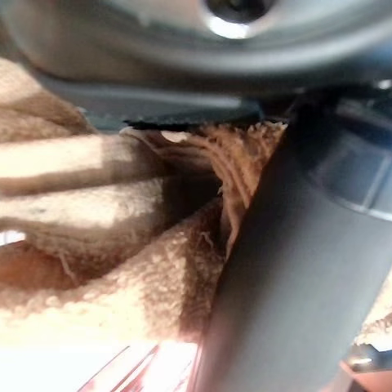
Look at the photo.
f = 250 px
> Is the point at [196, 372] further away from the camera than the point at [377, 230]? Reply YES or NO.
YES.
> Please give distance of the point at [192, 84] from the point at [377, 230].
54 mm.
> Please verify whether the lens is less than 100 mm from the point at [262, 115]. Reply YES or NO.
YES.
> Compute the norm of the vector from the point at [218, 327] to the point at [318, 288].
34 mm.
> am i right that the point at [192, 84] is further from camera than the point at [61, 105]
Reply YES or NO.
NO.
